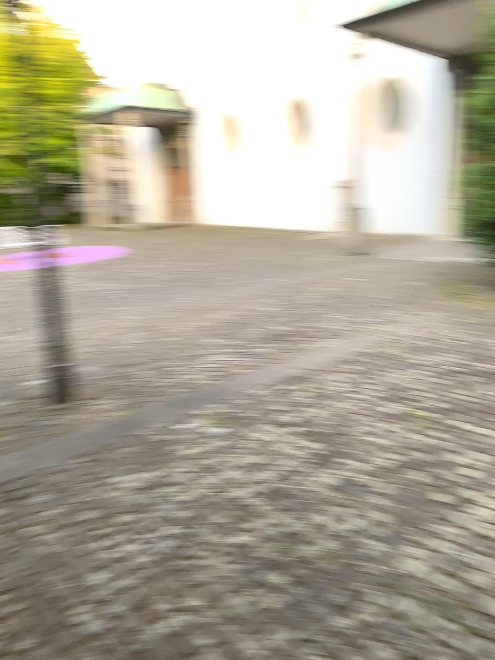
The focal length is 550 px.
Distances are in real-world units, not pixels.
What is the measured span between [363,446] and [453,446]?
1.65 feet

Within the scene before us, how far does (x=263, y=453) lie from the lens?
3191 mm

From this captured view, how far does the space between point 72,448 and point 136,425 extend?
47cm

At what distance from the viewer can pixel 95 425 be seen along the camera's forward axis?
3.79 meters

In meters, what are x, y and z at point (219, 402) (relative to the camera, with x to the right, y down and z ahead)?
(-0.22, 0.55, 4.07)

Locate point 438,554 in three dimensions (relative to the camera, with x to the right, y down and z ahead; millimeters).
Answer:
(768, 916, 2223)

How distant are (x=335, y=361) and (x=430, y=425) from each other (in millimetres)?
1458

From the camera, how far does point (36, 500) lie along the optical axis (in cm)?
287

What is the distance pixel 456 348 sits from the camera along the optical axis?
488 centimetres

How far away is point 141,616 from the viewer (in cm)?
198

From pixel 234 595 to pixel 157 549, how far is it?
47 cm

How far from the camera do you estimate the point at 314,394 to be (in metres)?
4.07

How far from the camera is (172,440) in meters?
3.45

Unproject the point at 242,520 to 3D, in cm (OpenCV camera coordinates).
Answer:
(-3, 89, 254)

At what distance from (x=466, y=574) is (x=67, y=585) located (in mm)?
1563

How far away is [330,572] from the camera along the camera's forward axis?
216 cm

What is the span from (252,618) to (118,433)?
6.29ft

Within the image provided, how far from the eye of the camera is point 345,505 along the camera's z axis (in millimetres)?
2605
